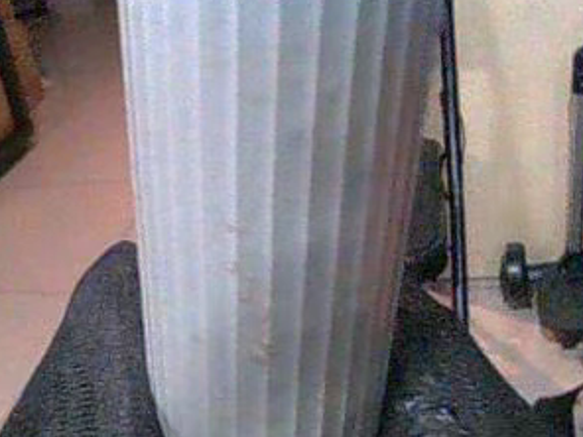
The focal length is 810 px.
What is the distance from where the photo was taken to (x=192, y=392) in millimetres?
64

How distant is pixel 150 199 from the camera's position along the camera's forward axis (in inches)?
2.39

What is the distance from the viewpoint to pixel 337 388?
0.210ft

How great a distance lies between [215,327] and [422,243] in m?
0.862

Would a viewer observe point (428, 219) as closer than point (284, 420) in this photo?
No

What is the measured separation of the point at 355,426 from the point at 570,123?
1241mm

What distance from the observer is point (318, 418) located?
0.212 ft

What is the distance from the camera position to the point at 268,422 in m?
0.064

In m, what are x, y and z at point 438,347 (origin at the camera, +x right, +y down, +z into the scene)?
(0.014, 0.012, 0.079)

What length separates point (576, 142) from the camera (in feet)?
4.008

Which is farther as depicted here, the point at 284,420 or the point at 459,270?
the point at 459,270

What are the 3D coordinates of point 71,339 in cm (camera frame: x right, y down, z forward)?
(-2.2, 1.2, 7.7)

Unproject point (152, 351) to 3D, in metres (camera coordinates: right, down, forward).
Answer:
(-0.012, 0.011, 0.066)

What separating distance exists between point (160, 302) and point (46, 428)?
1.6cm

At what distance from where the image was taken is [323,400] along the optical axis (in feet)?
0.210

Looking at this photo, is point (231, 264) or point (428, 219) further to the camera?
point (428, 219)

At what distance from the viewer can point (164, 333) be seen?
63mm

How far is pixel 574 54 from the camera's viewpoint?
3.913 ft

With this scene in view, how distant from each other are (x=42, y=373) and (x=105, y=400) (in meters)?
0.013
